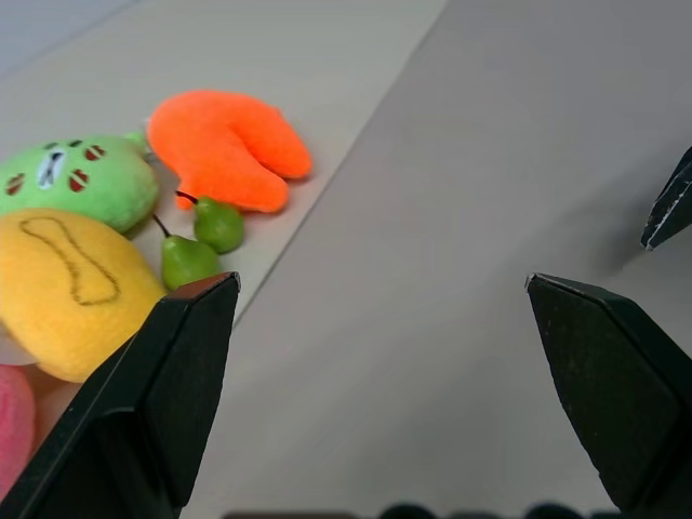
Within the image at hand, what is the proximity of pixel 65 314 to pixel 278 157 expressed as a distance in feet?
0.452

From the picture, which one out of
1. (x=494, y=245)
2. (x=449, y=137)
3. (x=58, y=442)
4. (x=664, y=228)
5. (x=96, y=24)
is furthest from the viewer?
(x=96, y=24)

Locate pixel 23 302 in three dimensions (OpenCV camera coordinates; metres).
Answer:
(-0.124, 0.016, 0.162)

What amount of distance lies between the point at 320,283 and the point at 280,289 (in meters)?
0.020

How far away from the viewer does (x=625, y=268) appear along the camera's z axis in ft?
0.641

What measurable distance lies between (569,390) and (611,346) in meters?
0.017

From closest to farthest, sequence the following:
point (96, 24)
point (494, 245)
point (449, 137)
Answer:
point (494, 245) < point (449, 137) < point (96, 24)

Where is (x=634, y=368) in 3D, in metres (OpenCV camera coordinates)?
(0.046, 0.017, 0.067)

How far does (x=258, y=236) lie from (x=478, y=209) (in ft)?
0.399

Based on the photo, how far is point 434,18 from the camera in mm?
388

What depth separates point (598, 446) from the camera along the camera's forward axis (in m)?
0.076

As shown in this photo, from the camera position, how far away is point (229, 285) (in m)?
0.099

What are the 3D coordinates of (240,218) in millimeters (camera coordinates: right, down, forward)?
(-56, -23, 231)

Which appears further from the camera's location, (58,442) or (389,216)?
(389,216)

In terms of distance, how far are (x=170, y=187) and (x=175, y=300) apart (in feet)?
0.678

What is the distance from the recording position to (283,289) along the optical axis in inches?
8.40

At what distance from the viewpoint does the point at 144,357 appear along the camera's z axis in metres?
0.064

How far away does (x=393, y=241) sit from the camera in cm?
22.6

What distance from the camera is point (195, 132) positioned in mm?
232

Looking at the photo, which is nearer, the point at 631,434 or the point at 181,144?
the point at 631,434

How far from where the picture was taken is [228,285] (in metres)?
0.098

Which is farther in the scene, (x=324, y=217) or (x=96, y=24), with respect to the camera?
(x=96, y=24)

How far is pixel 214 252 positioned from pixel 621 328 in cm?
18.2
